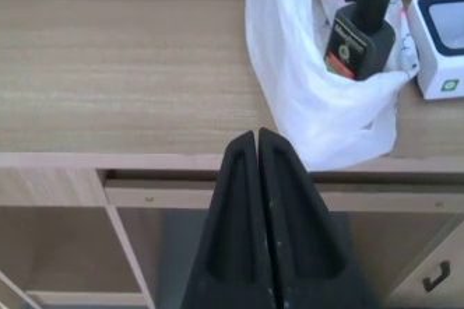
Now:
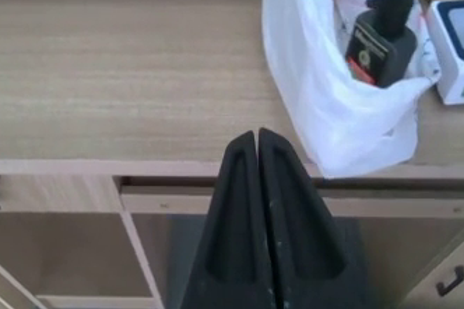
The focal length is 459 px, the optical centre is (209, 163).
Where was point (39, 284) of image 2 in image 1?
[29, 280]
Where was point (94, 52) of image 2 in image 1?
[79, 46]
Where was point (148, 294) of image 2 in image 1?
[137, 289]
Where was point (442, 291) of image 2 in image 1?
[428, 287]
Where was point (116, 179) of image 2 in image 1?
[100, 173]
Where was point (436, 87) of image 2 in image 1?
[416, 81]
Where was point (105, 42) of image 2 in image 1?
[90, 37]
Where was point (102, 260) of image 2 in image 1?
[92, 257]
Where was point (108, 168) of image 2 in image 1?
[92, 161]
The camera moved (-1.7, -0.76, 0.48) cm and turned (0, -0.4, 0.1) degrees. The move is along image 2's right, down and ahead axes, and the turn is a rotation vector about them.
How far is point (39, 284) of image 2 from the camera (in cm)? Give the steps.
Match in image 1: (29, 280)
Lens distortion: small
With the camera's turn undone = (29, 280) rotated by (0, 0.4, -0.1) degrees = (33, 280)
Shift in x = 33 - 39 = -6 px, too small to triangulate
Depth by eye: about 104.7 cm
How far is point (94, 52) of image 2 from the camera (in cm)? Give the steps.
Match in image 1: (79, 46)
Lens distortion: small
With the camera's turn undone = (79, 46) rotated by (0, 0.4, -0.1) degrees = (82, 46)
Shift in x = 82 - 94 = -12 px
Pixels from centre = 82 - 209 = -127 px
Depth = (focal length * move right - pixels from centre * move ahead) / shift = (459 * (-1.7) - (-127) * 0.48) / (-12) = (-780.3 - (-60.96)) / (-12) = -719.34 / (-12) = 59.9 cm
